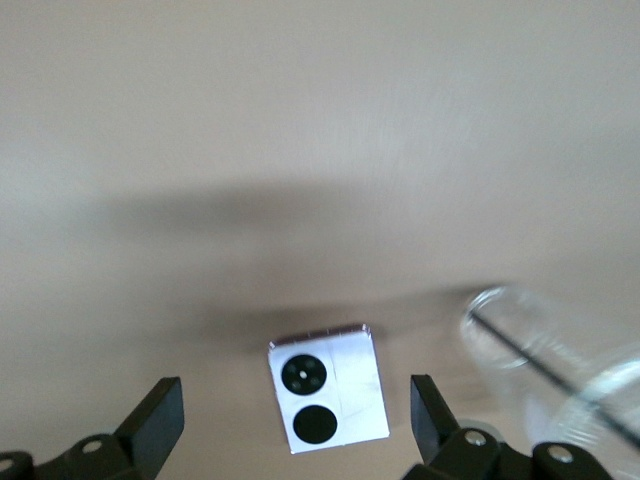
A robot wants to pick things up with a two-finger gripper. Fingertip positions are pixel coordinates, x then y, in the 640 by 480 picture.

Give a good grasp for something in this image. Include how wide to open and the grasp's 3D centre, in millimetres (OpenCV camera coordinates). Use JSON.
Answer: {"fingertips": [[270, 395], [390, 373]], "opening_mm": 90, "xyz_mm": [5, 105, 283]}

